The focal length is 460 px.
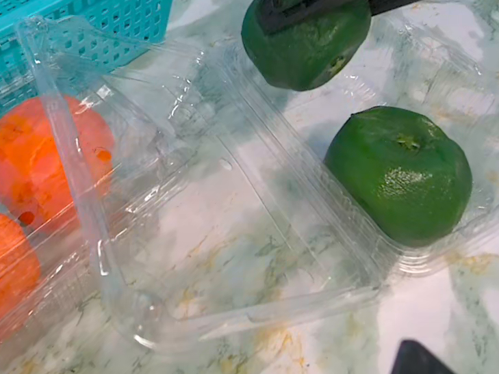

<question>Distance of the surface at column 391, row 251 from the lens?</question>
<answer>approximately 293 mm</answer>
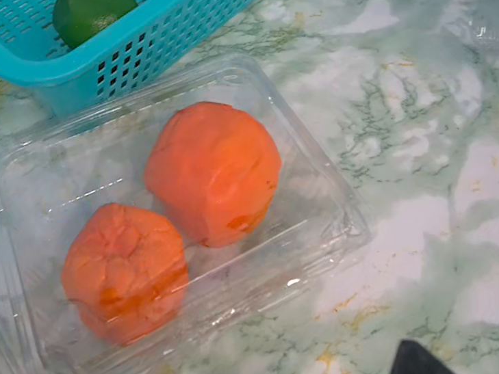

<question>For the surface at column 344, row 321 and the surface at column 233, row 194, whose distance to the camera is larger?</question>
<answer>the surface at column 344, row 321</answer>
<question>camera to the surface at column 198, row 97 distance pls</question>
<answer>approximately 346 mm</answer>
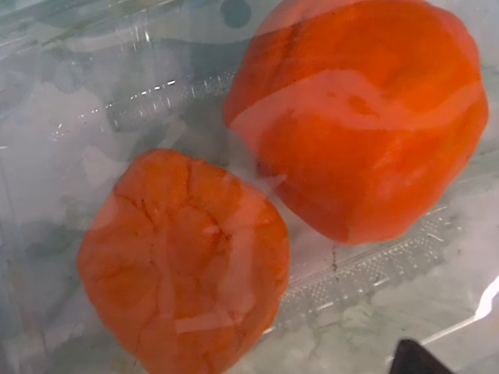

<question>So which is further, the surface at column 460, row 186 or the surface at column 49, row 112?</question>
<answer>the surface at column 460, row 186</answer>
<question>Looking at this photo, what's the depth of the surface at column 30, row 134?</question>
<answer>approximately 174 mm</answer>
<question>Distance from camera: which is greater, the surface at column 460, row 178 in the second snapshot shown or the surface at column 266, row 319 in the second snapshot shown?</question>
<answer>the surface at column 460, row 178 in the second snapshot shown</answer>
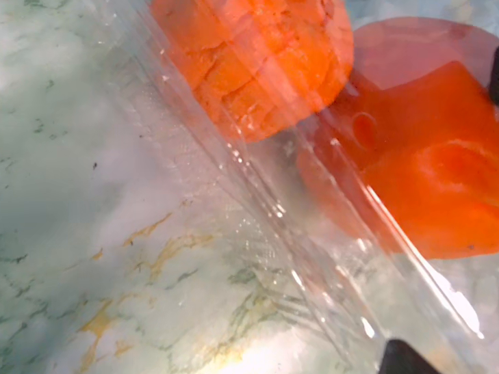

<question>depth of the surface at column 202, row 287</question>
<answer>approximately 166 mm</answer>
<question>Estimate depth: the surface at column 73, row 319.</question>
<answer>approximately 140 mm</answer>
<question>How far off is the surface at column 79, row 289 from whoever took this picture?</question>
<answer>approximately 142 mm</answer>
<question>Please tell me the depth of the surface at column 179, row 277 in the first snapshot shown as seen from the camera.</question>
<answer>approximately 272 mm</answer>
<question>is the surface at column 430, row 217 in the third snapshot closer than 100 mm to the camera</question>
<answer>nope</answer>
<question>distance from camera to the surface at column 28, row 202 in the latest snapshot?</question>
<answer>approximately 134 mm</answer>
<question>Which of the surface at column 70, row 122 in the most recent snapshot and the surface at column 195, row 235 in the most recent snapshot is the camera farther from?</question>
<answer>the surface at column 195, row 235 in the most recent snapshot</answer>
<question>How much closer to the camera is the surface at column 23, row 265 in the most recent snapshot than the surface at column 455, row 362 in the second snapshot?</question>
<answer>156 mm</answer>
